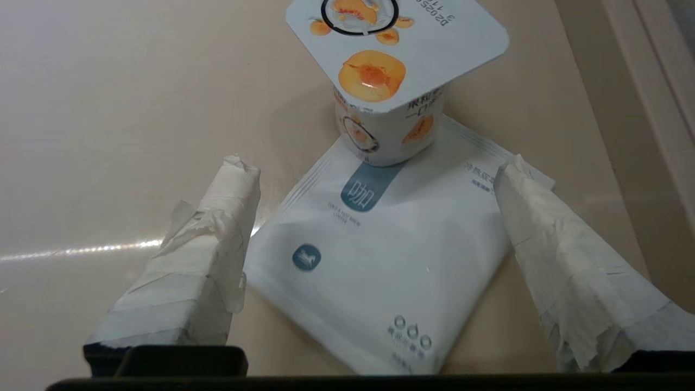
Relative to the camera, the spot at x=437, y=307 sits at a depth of 5.4 inches.
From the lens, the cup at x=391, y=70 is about 4.2 inches away.
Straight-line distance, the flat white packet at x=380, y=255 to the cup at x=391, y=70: 2.8 inches.
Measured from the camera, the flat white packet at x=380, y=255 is 5.7 inches away.
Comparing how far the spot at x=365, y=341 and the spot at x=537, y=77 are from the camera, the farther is the spot at x=537, y=77.
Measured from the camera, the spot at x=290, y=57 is 7.3 inches away.
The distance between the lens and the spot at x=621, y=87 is 6.2 inches.
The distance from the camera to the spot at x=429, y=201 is 6.0 inches.
